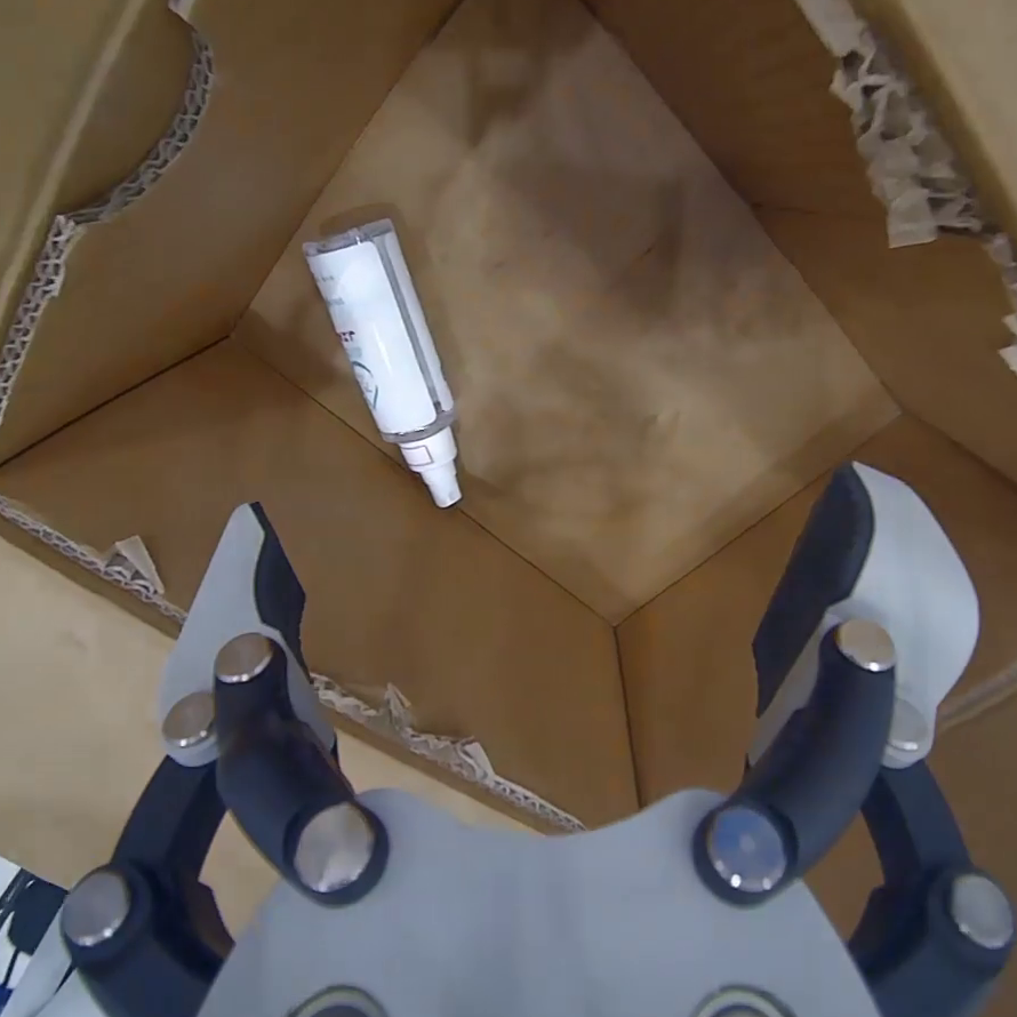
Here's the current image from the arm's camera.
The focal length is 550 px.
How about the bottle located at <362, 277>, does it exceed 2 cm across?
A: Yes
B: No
A
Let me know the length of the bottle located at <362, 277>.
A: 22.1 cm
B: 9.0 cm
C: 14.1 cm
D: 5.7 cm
C
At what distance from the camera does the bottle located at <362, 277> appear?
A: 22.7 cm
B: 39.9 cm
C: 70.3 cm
A
